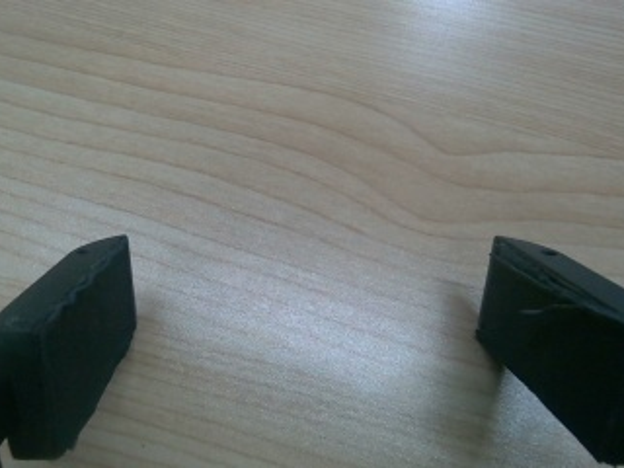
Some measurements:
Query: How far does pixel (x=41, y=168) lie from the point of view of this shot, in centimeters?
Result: About 11.5 cm.
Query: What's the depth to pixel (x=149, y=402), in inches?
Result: About 3.5 in.
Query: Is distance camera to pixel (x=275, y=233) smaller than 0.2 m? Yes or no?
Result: Yes.
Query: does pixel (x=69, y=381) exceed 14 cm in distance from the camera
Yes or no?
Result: No.
